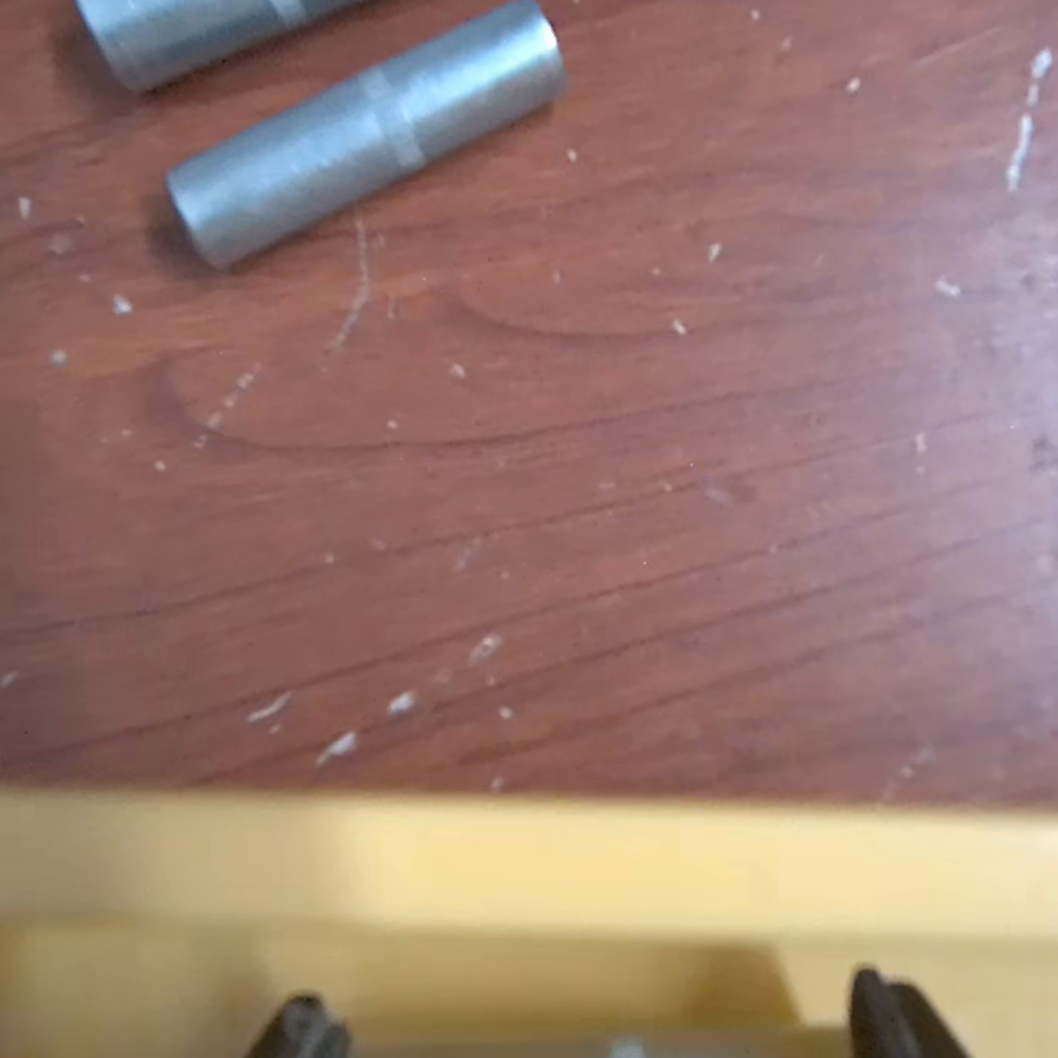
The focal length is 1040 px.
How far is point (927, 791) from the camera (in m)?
0.112
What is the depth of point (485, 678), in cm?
11.6
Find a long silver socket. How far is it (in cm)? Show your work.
Location: (461, 85)
Endpoints: (184, 225), (557, 38)
Size in the image = √((557 - 184)² + (225 - 38)²) = 417 px
Real size ≈ 4.8 cm
Depth = focal length · real size / size in the image = 1040 · 4.8 / 417 = 12.0 cm
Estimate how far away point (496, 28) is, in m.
0.123
